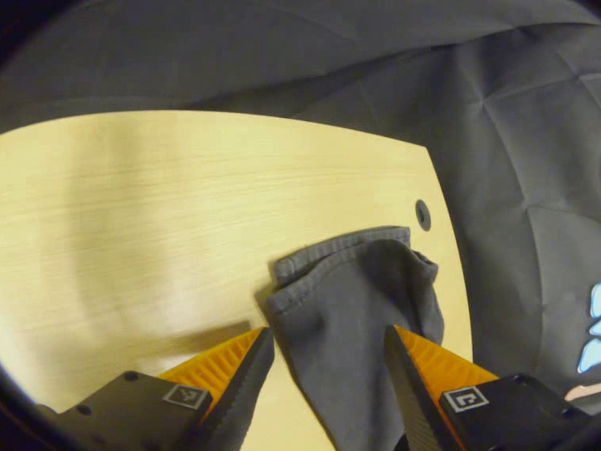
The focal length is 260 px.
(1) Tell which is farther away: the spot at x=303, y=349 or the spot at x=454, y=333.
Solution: the spot at x=454, y=333
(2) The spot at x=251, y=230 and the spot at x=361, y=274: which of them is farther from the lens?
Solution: the spot at x=361, y=274
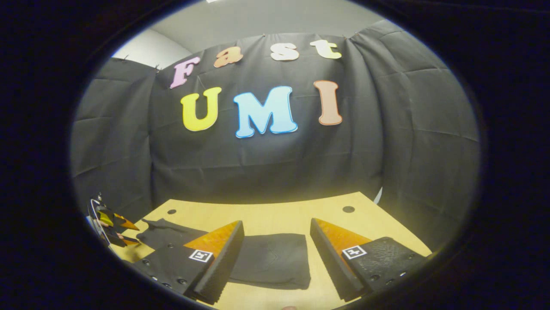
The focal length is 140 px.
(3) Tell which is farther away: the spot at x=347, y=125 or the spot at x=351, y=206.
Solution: the spot at x=347, y=125
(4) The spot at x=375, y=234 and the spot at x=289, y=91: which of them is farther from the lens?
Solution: the spot at x=289, y=91
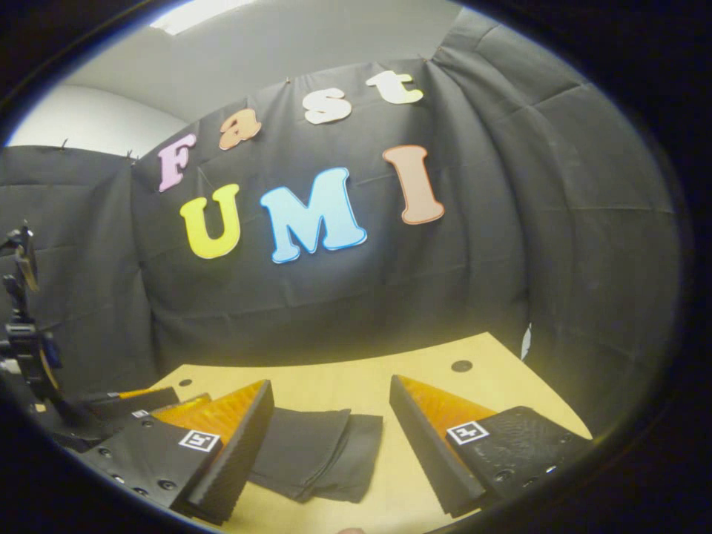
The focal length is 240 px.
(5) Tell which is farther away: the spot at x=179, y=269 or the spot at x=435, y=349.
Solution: the spot at x=179, y=269
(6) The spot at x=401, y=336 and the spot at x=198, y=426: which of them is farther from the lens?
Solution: the spot at x=401, y=336
